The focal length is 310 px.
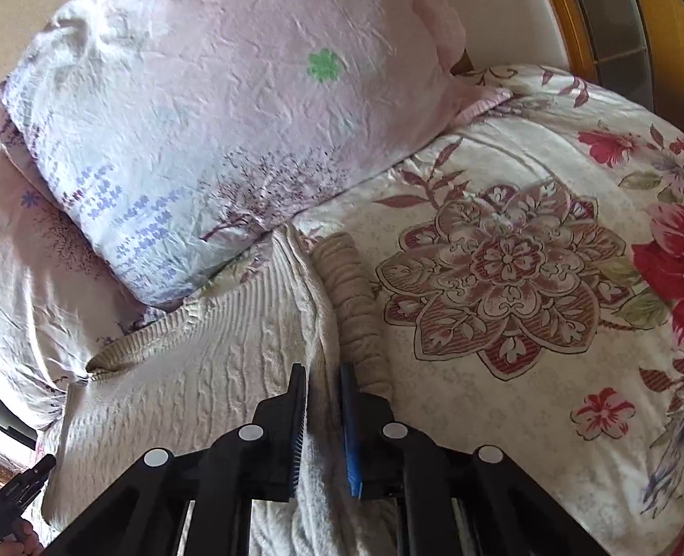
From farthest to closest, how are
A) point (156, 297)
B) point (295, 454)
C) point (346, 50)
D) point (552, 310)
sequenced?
point (156, 297)
point (346, 50)
point (552, 310)
point (295, 454)

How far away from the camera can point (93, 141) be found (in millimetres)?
175

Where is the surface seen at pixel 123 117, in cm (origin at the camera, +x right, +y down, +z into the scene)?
(-16.1, -12.4, 16.7)

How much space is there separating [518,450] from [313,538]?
8.7cm

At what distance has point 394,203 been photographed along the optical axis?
0.23 m

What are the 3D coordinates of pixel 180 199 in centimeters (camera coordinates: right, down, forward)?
(-12.7, -6.4, 21.8)

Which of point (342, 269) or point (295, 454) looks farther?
point (342, 269)

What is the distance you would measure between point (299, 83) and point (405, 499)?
0.22 m

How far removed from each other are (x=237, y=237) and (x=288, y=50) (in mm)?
170

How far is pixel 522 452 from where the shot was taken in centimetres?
9.2

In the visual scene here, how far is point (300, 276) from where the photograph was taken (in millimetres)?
178

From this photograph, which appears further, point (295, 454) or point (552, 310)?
point (552, 310)

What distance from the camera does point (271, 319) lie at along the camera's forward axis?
0.20 m

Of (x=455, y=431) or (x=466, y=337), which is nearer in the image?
(x=455, y=431)

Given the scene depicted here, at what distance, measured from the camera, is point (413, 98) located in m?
0.21

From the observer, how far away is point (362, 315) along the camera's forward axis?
0.511 ft

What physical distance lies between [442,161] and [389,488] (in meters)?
0.23

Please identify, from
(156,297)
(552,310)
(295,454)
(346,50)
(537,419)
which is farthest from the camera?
(156,297)

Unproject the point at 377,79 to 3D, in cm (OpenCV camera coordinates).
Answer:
(2.7, -14.1, 18.8)

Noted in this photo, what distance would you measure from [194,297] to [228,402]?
157 millimetres

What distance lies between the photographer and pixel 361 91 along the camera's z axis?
0.623 feet

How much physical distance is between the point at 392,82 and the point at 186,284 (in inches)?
10.31

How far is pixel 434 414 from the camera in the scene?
12.2 centimetres
